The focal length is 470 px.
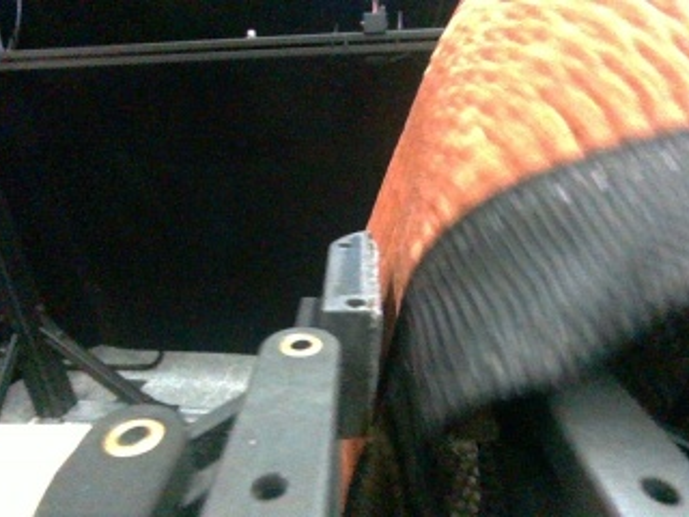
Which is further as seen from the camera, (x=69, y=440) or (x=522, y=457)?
(x=69, y=440)

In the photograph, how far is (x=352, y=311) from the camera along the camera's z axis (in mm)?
80

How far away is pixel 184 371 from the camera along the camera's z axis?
62.65 inches

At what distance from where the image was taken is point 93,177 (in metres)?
1.297

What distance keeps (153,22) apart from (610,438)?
4.310 ft

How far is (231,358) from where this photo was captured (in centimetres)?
164.1

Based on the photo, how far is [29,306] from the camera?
1.310m

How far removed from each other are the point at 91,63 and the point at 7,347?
0.813 metres

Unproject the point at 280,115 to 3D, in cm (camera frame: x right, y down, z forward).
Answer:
(-15.5, -35.1, 115.1)

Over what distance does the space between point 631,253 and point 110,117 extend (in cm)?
135.5

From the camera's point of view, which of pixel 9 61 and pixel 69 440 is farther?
pixel 9 61

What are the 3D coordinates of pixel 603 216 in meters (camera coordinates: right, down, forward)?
(0.034, -0.005, 0.060)

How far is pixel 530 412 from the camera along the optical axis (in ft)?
0.214

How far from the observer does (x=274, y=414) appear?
0.198ft

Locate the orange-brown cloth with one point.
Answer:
[597,98]

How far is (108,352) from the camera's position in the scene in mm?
1603

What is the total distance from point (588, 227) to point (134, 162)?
1365mm

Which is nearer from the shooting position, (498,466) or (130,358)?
(498,466)
